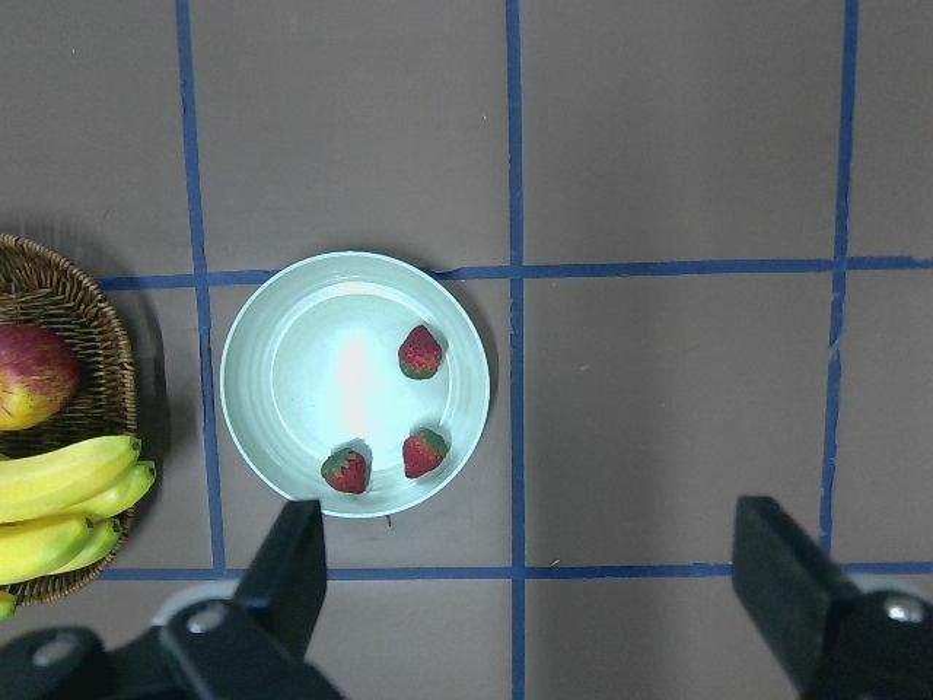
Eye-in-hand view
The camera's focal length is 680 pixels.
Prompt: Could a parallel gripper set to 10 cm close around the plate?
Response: No

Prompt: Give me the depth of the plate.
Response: Approximately 51.7 cm

